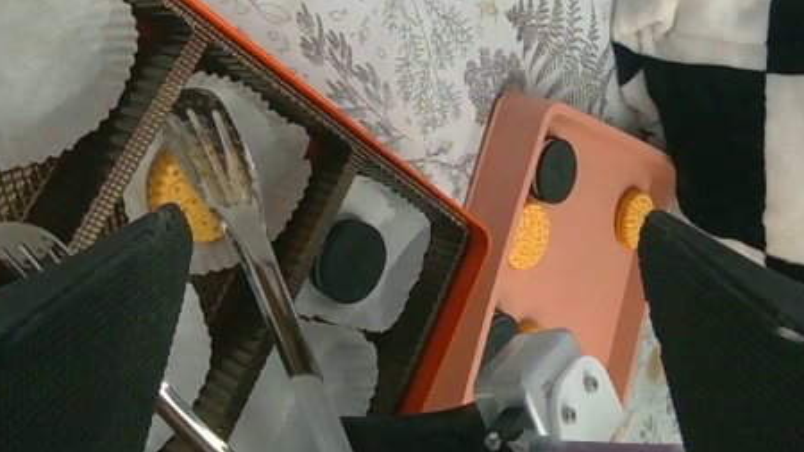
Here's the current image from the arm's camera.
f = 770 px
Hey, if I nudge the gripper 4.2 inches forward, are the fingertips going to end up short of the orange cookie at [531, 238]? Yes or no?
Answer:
Yes
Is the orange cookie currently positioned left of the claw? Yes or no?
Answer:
No
